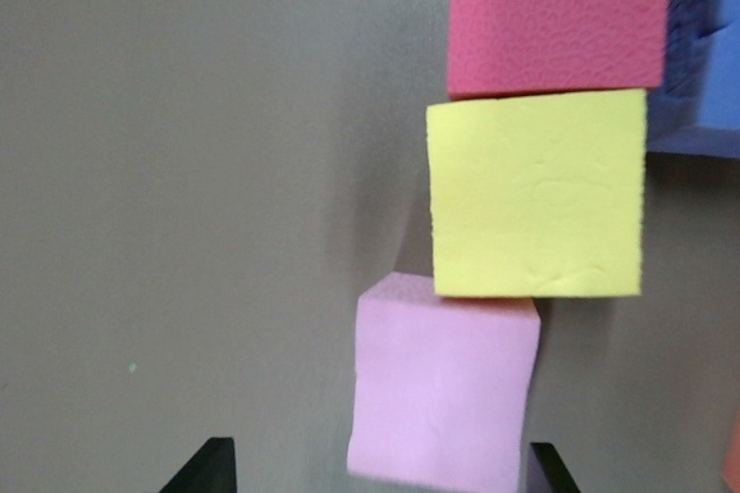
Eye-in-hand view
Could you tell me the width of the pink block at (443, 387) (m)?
0.055 metres
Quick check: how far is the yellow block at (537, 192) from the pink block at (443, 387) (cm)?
6.7 centimetres
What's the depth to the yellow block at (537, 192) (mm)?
145 millimetres
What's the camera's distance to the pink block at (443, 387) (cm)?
15.9 centimetres
